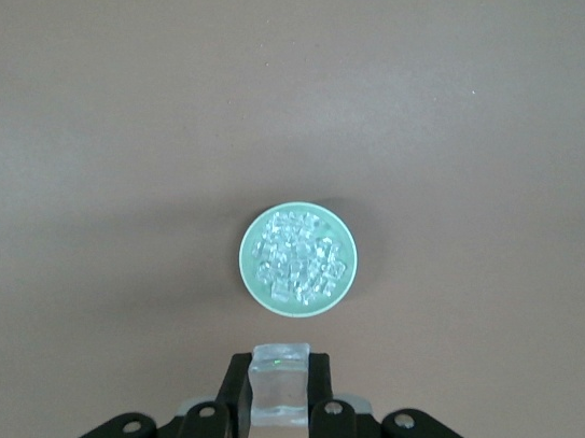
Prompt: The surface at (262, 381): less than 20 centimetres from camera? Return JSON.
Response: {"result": true}

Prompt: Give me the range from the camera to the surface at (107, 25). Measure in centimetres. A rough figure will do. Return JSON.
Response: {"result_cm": 49}

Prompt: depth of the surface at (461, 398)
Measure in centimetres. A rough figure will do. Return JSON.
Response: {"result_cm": 55}

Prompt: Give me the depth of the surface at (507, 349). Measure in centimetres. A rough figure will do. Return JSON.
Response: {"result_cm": 53}

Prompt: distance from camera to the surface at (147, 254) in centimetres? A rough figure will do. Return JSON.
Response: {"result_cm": 53}

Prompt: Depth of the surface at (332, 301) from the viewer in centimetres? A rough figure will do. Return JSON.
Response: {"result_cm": 49}

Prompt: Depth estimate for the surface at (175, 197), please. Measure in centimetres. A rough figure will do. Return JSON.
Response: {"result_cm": 52}

